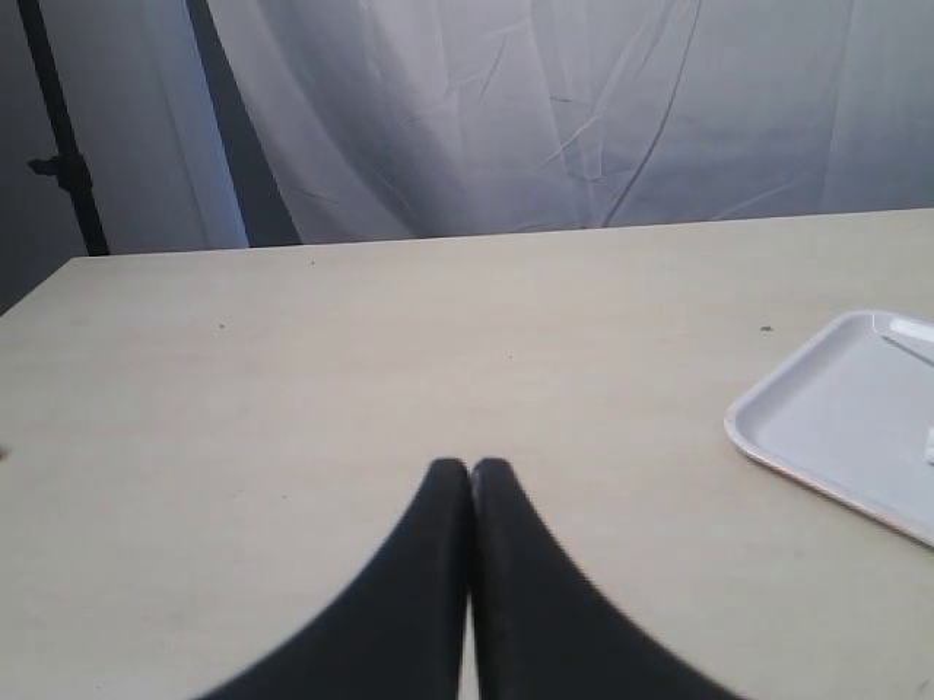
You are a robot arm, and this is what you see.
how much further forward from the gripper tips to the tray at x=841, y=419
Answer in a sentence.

Along the gripper's pointing direction, the tray at x=841, y=419 lies ahead of the fingertips by 26.4 centimeters.

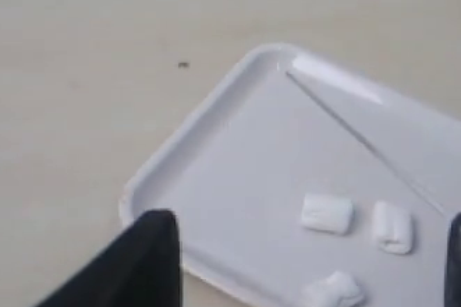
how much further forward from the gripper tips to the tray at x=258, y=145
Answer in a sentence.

Along the gripper's pointing direction, the tray at x=258, y=145 lies ahead of the fingertips by 27.8 centimeters.

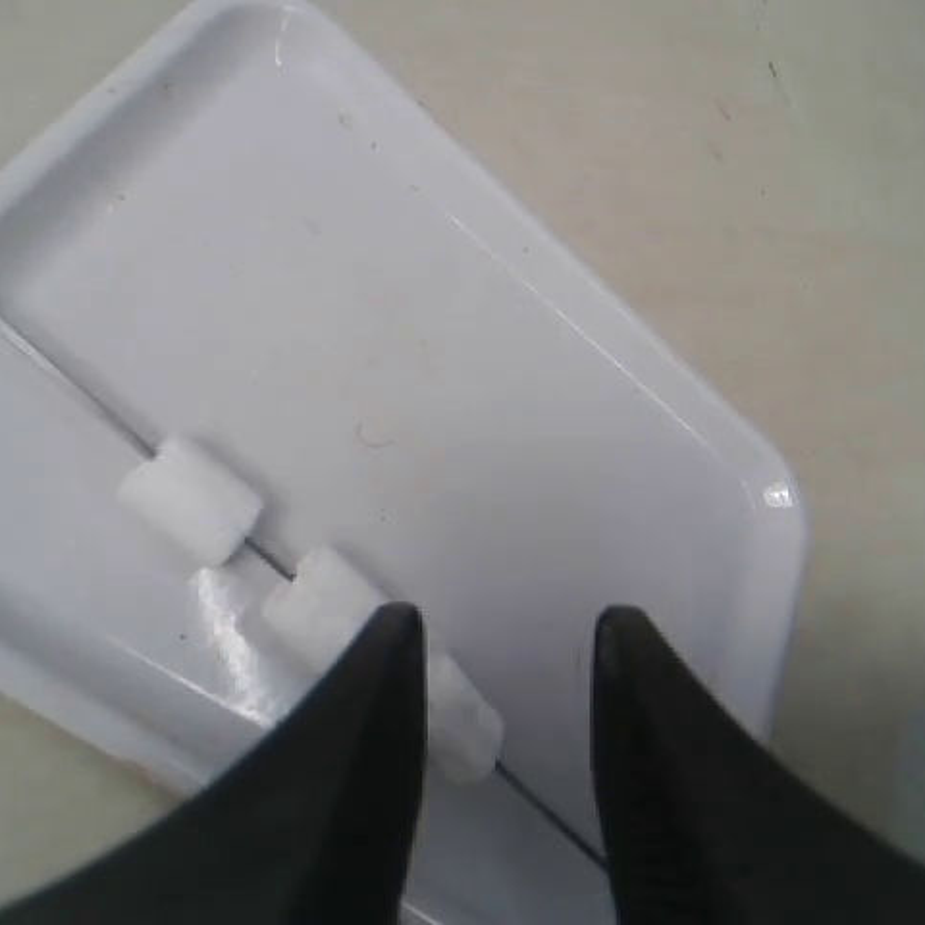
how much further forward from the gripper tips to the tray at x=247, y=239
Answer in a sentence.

Along the gripper's pointing direction, the tray at x=247, y=239 lies ahead of the fingertips by 14.5 centimeters.

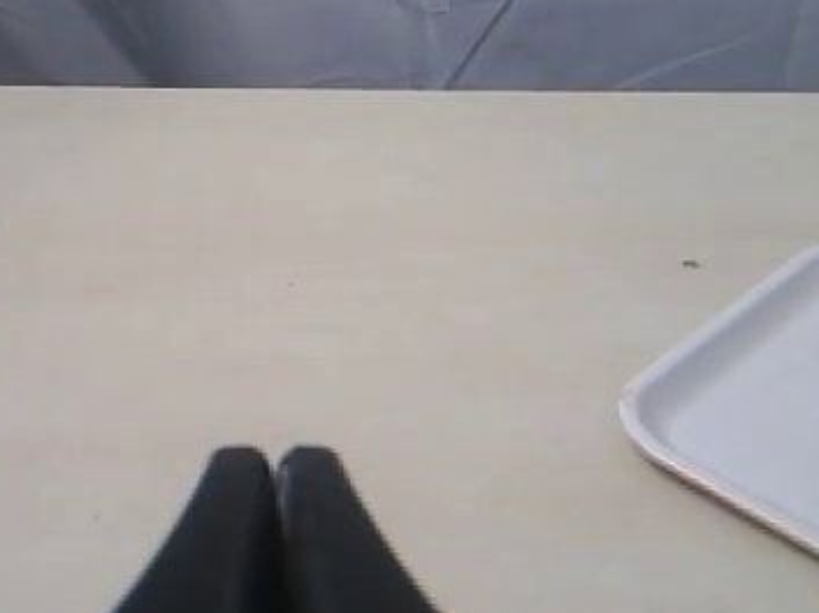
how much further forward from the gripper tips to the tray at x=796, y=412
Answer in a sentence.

Along the gripper's pointing direction, the tray at x=796, y=412 lies ahead of the fingertips by 26.8 centimeters.

